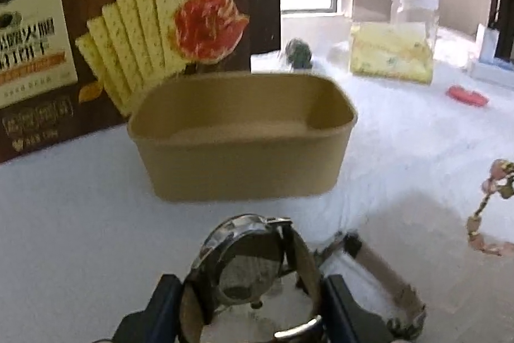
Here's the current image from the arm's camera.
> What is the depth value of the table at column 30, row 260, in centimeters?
20.8 centimeters
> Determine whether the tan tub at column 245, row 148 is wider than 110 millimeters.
yes
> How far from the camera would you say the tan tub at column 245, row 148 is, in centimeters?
21.6 centimeters
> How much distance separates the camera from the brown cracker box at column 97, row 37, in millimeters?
289 millimeters
